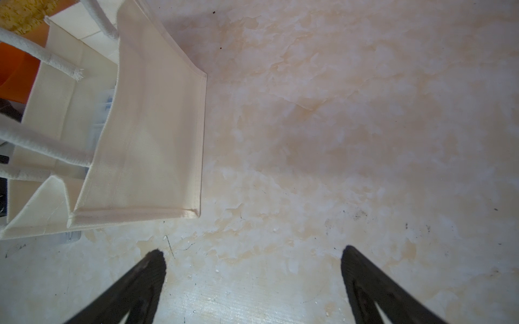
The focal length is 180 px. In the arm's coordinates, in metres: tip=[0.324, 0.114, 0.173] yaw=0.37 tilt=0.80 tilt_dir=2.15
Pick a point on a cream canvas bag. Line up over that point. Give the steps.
Cream canvas bag: at (151, 125)
Going straight down, the gripper lands at: (279, 236)
Offset right in the picture ~ -0.134 m
Offset up in the picture ~ 0.115 m
Picture right, in the arm's axes = (cos(yaw), sin(yaw)) = (cos(0.37), sin(0.37)) = (0.932, 0.362)
Picture up, in the arm's axes = (-sin(yaw), cos(yaw)) = (-0.362, 0.932)
Move = offset right * picture right + offset up * picture up = -0.134 * (0.932, 0.362) + 0.115 * (-0.362, 0.932) = (-0.167, 0.059) m
Target = tip + move = (0.324, 0.114) + (-0.167, 0.059) = (0.157, 0.173) m
Distance to move = sqrt((-0.167)**2 + 0.059**2) = 0.177 m
Lined up before the move (within 0.02 m)? 0.177 >= 0.02, so no
